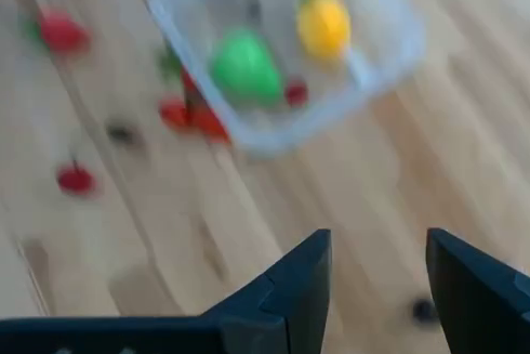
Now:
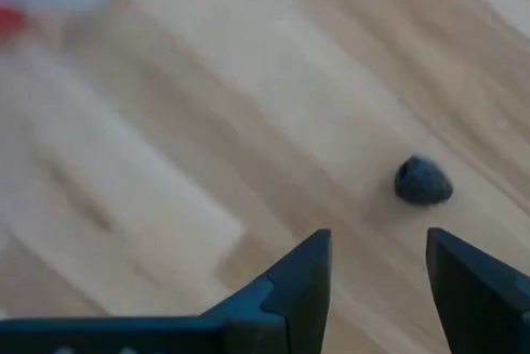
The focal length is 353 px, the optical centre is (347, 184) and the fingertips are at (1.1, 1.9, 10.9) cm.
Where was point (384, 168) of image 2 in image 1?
[409, 297]
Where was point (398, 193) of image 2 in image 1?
[414, 314]
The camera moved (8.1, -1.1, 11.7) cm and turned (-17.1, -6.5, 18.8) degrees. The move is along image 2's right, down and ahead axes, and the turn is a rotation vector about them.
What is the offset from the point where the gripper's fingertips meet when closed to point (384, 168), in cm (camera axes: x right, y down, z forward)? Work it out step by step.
In image 1: (409, 297)
Lens distortion: small
Corrected for the turn = (409, 297) rotated by (17.1, 6.5, -18.8) degrees = (464, 160)
Shift in x = 464 - 384 = 80 px
Pixels from centre = 464 - 347 = 117 px
Depth = (focal length · move right - pixels from centre · move ahead) / shift = (353 · 8.1 - 117 · 11.7) / 80 = (2859.3 - 1368.9) / 80 = 1490.4 / 80 = 18.6 cm
Right of the camera = (x - centre x) · depth / focal length = (384 - 347) · 18.6 / 353 = 1.9 cm
Down from the camera = (y - centre y) · depth / focal length = (168 - 184) · 18.6 / 353 = -0.8 cm
Offset = (right, down, depth) - fingertips = (1.9, -0.8, 18.6) - (1.1, 1.9, 10.9) = (0.8, -2.7, 7.7) cm
Is that point where the fingertips would close? no
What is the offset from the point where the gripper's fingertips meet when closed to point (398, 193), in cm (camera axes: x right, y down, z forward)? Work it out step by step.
In image 1: (414, 314)
Lens distortion: small
Corrected for the turn = (414, 314) rotated by (17.1, 6.5, -18.8) degrees = (473, 173)
Shift in x = 473 - 398 = 75 px
Pixels from centre = 473 - 347 = 126 px
Depth = (focal length · move right - pixels from centre · move ahead) / shift = (353 · 8.1 - 126 · 11.7) / 75 = (2859.3 - 1474.2) / 75 = 1385.1 / 75 = 18.5 cm
Right of the camera = (x - centre x) · depth / focal length = (398 - 347) · 18.5 / 353 = 2.7 cm
Down from the camera = (y - centre y) · depth / focal length = (193 - 184) · 18.5 / 353 = 0.5 cm
Offset = (right, down, depth) - fingertips = (2.7, 0.5, 18.5) - (1.1, 1.9, 10.9) = (1.6, -1.4, 7.6) cm
Is that point where the fingertips would close? no
